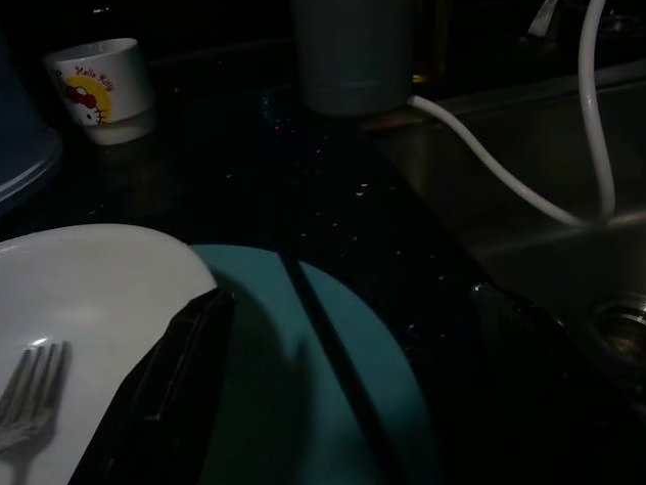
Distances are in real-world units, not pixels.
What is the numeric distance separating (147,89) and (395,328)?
1.153 feet

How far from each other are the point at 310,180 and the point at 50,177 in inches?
9.17

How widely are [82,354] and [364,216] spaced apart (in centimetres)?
16.9

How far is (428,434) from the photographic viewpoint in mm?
139

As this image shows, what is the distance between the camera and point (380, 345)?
6.50 inches

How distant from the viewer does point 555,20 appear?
0.455 m

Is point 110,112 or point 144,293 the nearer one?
point 144,293

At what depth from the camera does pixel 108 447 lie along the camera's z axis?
0.062 m

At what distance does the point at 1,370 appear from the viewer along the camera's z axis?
0.175 m

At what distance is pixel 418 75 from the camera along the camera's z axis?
1.466 feet

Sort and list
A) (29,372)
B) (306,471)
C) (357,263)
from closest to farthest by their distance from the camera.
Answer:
(306,471) < (29,372) < (357,263)

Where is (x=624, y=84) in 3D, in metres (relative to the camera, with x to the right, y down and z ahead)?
(0.344, -0.181, 0.466)

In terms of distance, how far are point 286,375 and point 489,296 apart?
0.093m

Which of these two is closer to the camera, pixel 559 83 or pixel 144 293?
pixel 144 293

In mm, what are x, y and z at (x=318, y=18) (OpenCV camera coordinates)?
(-4, -189, 349)

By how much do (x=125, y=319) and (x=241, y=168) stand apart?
184mm

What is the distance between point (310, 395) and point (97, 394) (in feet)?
0.276

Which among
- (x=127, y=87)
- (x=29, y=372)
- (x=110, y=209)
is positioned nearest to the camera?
(x=29, y=372)

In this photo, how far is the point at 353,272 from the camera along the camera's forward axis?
22.3cm

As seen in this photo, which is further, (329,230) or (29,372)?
(329,230)

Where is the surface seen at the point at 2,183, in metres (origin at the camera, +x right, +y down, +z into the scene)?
(-0.249, -0.046, 0.321)

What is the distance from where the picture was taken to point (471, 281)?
0.684 ft

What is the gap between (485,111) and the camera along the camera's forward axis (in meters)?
0.448
